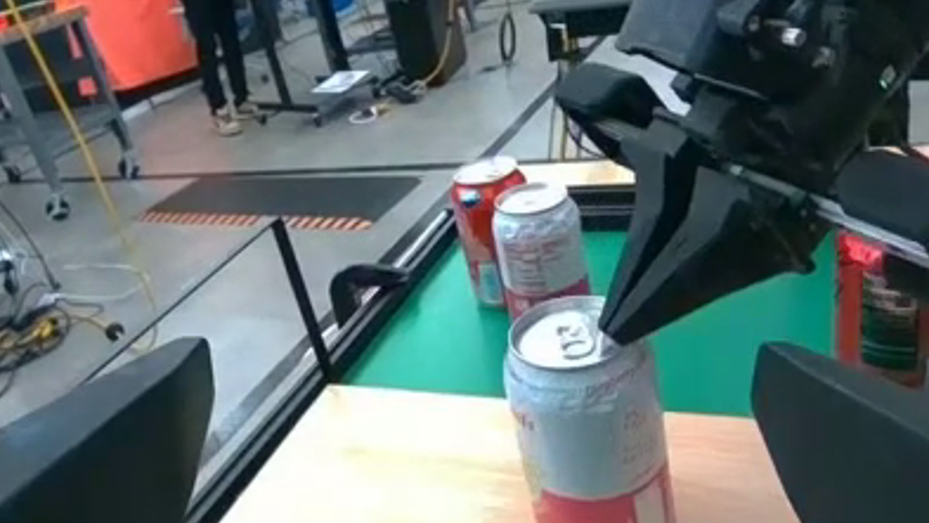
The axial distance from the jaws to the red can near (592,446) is 6.7 in.
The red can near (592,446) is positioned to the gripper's right.
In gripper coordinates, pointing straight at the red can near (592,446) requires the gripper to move down.
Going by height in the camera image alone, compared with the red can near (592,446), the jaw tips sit higher.
